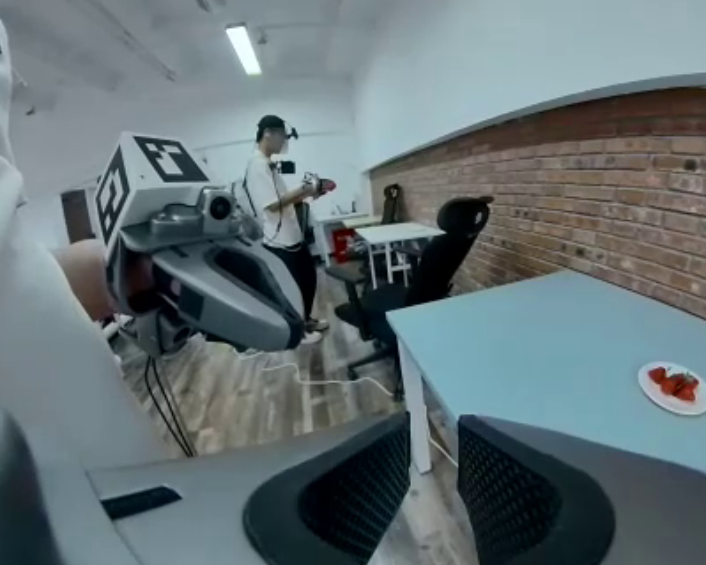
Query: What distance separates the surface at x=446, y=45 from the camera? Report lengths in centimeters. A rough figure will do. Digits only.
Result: 122
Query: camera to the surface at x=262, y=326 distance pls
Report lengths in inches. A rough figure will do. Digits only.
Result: 6
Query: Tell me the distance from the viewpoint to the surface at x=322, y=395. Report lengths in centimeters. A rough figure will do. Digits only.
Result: 156
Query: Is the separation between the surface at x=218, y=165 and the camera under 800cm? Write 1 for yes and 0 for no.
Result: 1
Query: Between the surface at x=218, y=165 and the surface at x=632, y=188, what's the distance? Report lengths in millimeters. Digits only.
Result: 4845
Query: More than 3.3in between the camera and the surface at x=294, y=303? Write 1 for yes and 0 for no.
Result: 1
